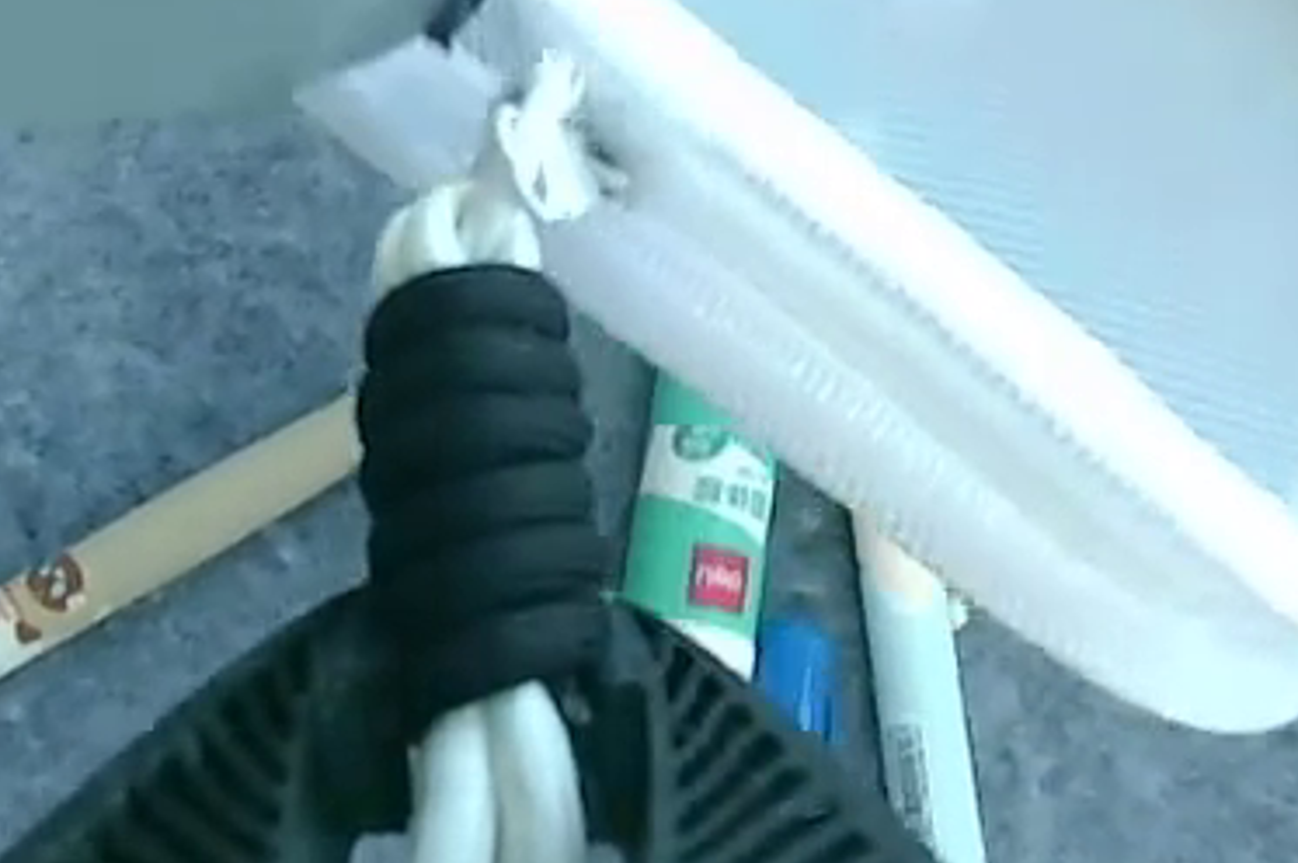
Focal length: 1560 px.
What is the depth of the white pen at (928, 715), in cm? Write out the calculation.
Real size ≈ 1.2 cm
Edge pixels: (879, 722), (965, 711)
Size in pixels = √((965 - 879)² + (722 - 711)²) = 87 px
Depth = focal length × real size / size in pixels = 1560 × 1.2 / 87 = 21.5 cm
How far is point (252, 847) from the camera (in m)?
0.096
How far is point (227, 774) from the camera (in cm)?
10.2
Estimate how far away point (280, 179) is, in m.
0.247
